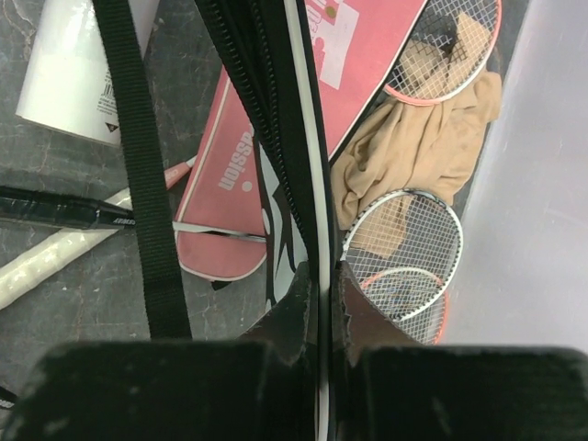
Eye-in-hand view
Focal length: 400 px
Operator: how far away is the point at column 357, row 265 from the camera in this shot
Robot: The camera is separated from the point at column 357, row 265 by 51.6 cm.
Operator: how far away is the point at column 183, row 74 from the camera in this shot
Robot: The camera is separated from the point at column 183, row 74 by 36.5 cm.
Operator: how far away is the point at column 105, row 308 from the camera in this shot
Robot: The camera is separated from the point at column 105, row 308 by 37.6 cm.
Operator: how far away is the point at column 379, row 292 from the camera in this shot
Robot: The camera is separated from the point at column 379, row 292 by 54.8 cm.
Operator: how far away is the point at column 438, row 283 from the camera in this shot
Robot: The camera is separated from the point at column 438, row 283 by 60.5 cm.
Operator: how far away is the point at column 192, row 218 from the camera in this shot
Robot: The camera is separated from the point at column 192, row 218 by 36.8 cm.
